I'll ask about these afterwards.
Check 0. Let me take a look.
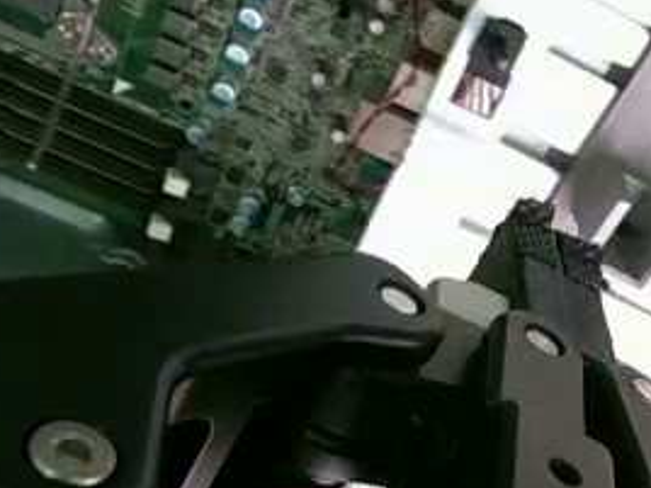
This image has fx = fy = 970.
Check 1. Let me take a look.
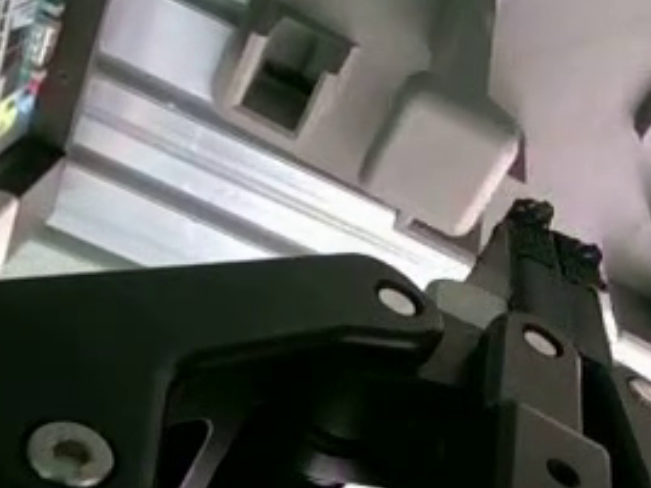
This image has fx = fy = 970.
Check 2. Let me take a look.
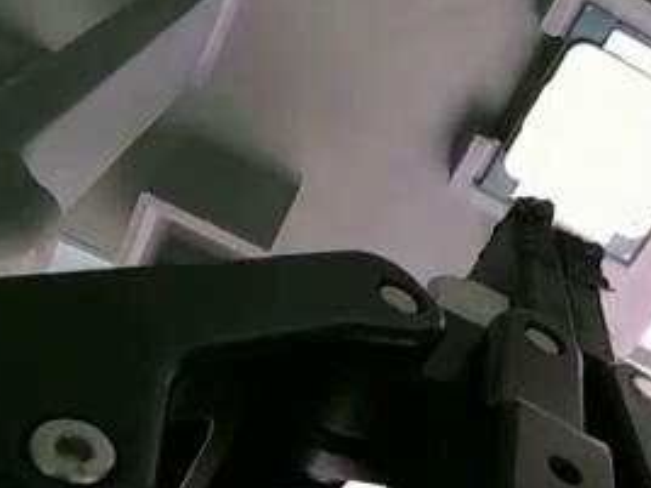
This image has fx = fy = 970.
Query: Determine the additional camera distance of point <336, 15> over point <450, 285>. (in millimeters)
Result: 112 mm.
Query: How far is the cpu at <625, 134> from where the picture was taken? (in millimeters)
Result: 232 mm.
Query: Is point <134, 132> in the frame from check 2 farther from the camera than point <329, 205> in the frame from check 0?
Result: Nope.
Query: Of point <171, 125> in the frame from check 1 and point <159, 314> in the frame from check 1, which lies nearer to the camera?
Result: Point <159, 314> in the frame from check 1.
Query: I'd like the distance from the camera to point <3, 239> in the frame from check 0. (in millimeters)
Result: 368 mm.
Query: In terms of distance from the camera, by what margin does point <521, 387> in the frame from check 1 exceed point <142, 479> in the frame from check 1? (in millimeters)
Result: 30 mm.
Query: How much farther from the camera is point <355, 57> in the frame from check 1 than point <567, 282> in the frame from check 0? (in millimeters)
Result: 211 mm.
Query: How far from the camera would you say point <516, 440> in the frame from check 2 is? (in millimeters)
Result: 90 mm.
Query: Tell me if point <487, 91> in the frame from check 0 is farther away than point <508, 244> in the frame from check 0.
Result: Yep.
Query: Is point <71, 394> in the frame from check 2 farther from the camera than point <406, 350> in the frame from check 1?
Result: Nope.
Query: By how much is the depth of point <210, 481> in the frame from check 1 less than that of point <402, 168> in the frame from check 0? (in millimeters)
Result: 97 mm.
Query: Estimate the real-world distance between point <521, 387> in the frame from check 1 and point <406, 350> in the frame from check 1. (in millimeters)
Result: 14 mm.
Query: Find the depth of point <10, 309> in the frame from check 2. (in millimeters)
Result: 87 mm.
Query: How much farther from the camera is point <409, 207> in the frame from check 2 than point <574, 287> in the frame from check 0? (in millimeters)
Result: 125 mm.
